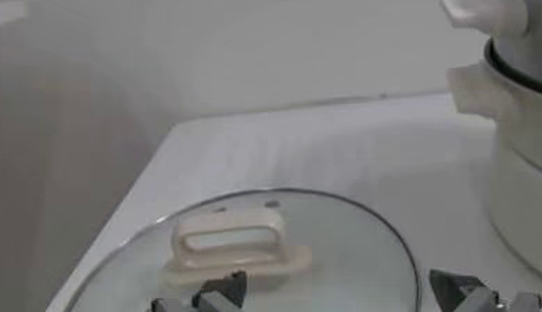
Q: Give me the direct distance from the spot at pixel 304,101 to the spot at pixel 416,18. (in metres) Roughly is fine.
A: Around 0.20 m.
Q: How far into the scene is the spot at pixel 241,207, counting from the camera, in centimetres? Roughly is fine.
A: Around 47 cm.
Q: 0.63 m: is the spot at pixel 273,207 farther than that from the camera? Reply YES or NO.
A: NO.
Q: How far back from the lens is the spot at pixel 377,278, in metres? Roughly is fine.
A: Around 0.35 m.
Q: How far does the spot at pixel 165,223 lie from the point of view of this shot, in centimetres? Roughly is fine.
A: Around 48 cm.
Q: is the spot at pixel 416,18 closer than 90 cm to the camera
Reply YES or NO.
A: YES.
